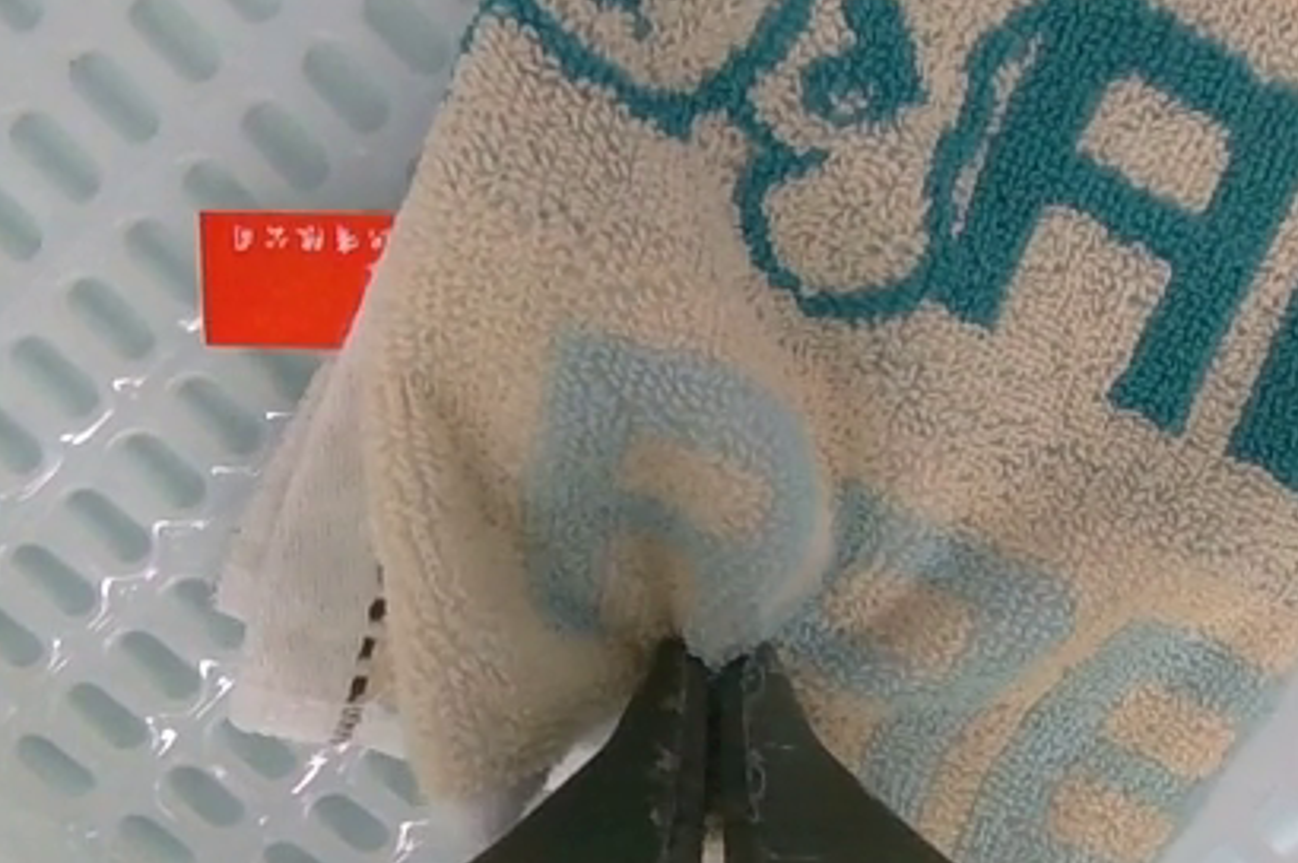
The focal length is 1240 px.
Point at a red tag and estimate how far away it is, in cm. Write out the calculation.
Location: (293, 274)
Edges: (295, 210), (295, 347)
Size in pixels = 347 - 210 = 137 px
True size ≈ 1.5 cm
Depth = focal length · true size / size in pixels = 1240 · 1.5 / 137 = 13.6 cm
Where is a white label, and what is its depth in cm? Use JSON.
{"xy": [293, 598], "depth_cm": 14.0}
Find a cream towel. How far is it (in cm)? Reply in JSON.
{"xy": [975, 325], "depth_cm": 14.2}
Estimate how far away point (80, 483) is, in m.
0.145
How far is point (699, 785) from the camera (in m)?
0.102
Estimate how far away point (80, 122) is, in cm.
13.4
